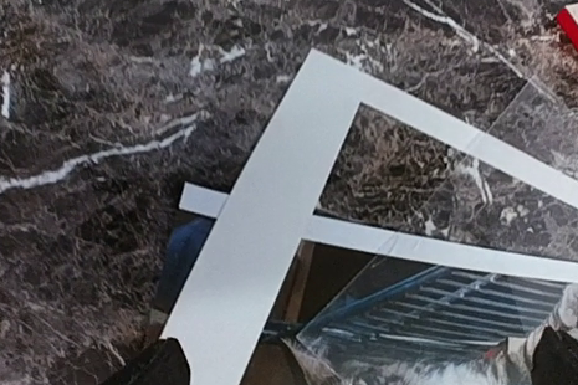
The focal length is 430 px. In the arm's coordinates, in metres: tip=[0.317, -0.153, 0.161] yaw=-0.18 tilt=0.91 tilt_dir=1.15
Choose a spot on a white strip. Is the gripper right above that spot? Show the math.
White strip: at (342, 234)
Spot straight below the gripper: (284, 347)
Gap right in the picture ≈ 0.034 m
Gap up in the picture ≈ 0.069 m
Picture right, in the arm's axes = (cos(yaw), sin(yaw)) = (cos(-0.18), sin(-0.18)) = (0.984, -0.179)
Picture up, in the arm's axes = (-sin(yaw), cos(yaw)) = (0.179, 0.984)
Move = gap right × picture right + gap up × picture up = 0.034 × (0.984, -0.179) + 0.069 × (0.179, 0.984) = (0.046, 0.062) m
Goal = tip + move = (0.317, -0.153) + (0.046, 0.062) = (0.363, -0.091) m
Length of the move = √(0.046² + 0.062²) = 0.077 m
Lined up (within 0.02 m)? 0.077 ≥ 0.02, so no
